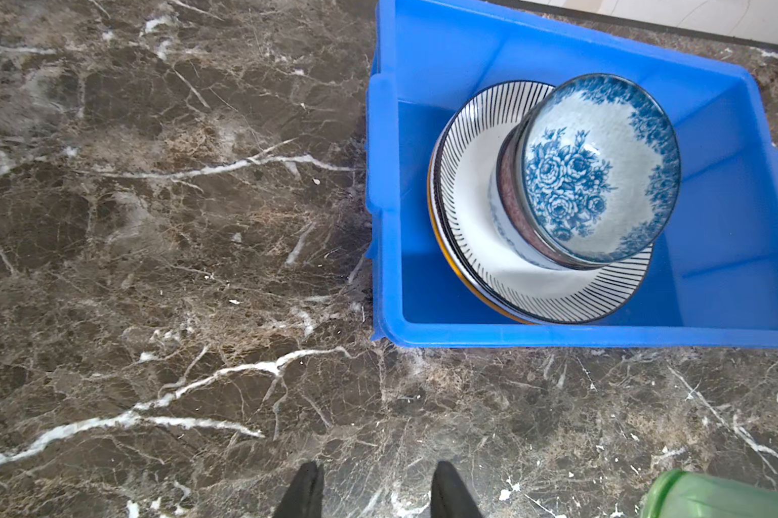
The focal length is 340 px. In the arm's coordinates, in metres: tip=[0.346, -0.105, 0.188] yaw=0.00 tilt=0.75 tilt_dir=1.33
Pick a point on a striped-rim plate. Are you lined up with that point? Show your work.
Striped-rim plate: at (467, 222)
Going straight down, the gripper lands at: (321, 422)
Error right in the picture ~ 0.114 m
Error up in the picture ~ 0.149 m
Picture right, in the arm's axes = (cos(yaw), sin(yaw)) = (cos(0.00), sin(0.00)) = (1.000, 0.000)
Picture up, in the arm's axes = (-sin(yaw), cos(yaw)) = (0.000, 1.000)
Move = error right * picture right + error up * picture up = 0.114 * (1.000, 0.000) + 0.149 * (0.000, 1.000) = (0.114, 0.149) m
Target = tip + move = (0.346, -0.105) + (0.114, 0.149) = (0.460, 0.044) m
Length of the move = sqrt(0.114**2 + 0.149**2) = 0.188 m
Lined up (within 0.02 m)? 0.188 >= 0.02, so no
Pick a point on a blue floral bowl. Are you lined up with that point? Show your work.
Blue floral bowl: at (593, 169)
Going straight down, the gripper lands at: (321, 422)
Error right in the picture ~ 0.200 m
Error up in the picture ~ 0.178 m
Picture right, in the arm's axes = (cos(yaw), sin(yaw)) = (cos(0.00), sin(0.00)) = (1.000, 0.000)
Picture up, in the arm's axes = (-sin(yaw), cos(yaw)) = (0.000, 1.000)
Move = error right * picture right + error up * picture up = 0.200 * (1.000, 0.000) + 0.178 * (0.000, 1.000) = (0.200, 0.178) m
Target = tip + move = (0.346, -0.105) + (0.200, 0.178) = (0.546, 0.073) m
Length of the move = sqrt(0.200**2 + 0.178**2) = 0.268 m
Lined up (within 0.02 m)? 0.268 >= 0.02, so no
